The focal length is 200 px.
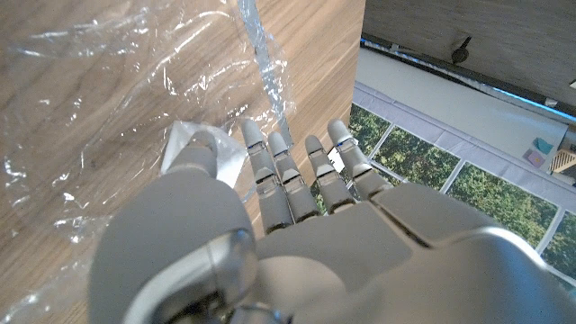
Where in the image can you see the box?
(184, 139)

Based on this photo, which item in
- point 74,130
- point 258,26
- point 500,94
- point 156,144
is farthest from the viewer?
point 500,94

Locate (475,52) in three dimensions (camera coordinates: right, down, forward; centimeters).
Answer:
(119.7, -65.7, 124.9)

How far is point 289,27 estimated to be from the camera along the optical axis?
27.0 centimetres

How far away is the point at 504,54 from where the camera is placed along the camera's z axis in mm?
1171

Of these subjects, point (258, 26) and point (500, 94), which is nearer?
point (258, 26)

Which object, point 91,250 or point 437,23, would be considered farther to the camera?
point 437,23

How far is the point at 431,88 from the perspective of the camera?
1.41 m

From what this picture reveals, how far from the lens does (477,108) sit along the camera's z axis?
1289 mm

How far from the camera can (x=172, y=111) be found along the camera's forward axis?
205 millimetres

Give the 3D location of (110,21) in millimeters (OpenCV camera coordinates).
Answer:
(-120, -93, 139)

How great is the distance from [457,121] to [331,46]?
1.38m

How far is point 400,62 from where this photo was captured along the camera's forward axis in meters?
1.54

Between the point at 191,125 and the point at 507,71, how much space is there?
183.0 cm

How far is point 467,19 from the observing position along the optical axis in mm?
1159

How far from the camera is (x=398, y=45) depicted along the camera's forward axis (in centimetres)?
151.9

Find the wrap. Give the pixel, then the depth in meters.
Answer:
(99, 107), 0.158 meters

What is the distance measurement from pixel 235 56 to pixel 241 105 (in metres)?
0.06

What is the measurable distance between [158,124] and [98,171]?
0.06m
